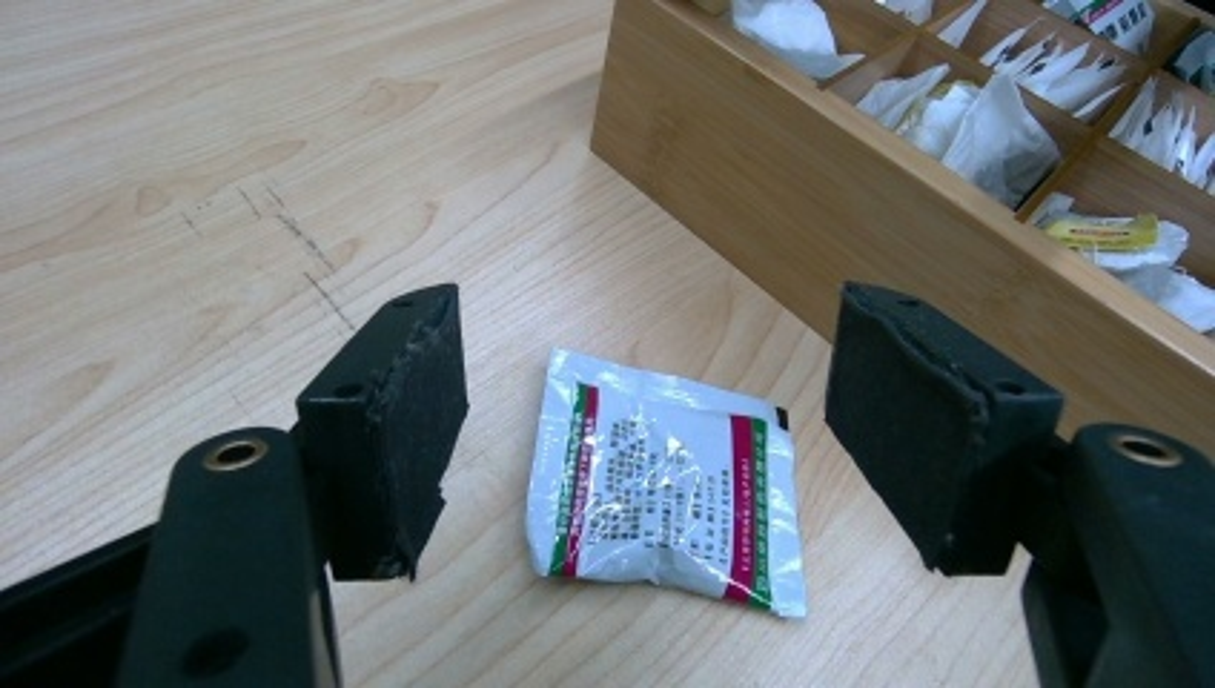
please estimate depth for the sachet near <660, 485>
0.179 m

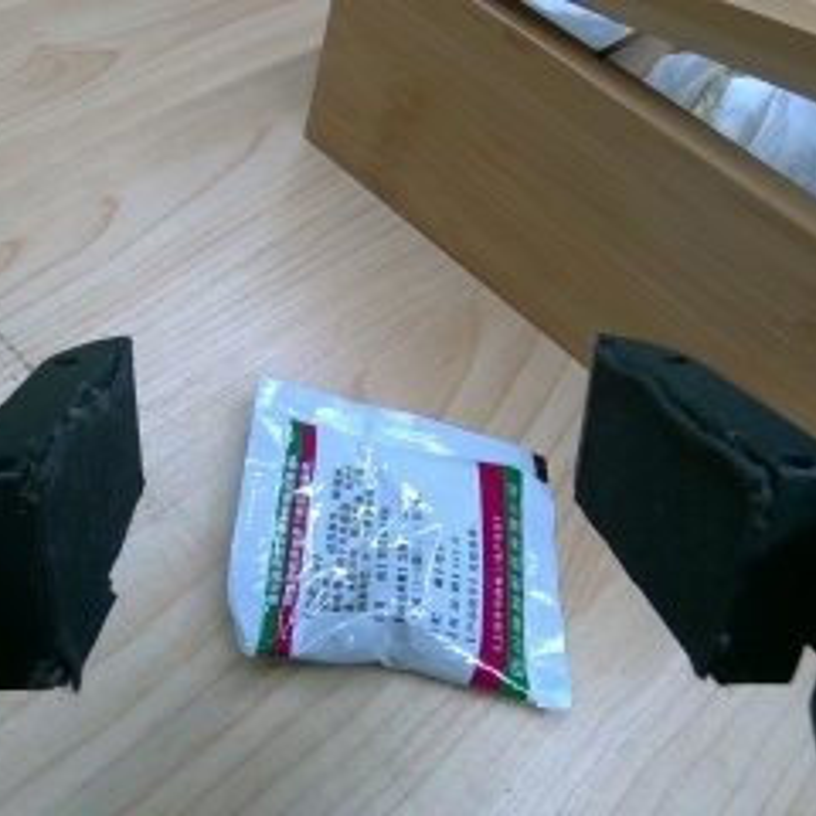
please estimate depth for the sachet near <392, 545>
0.173 m

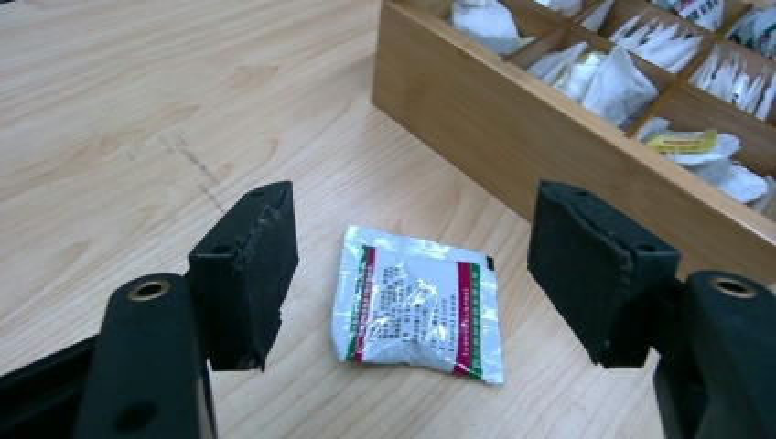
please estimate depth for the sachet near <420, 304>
0.190 m

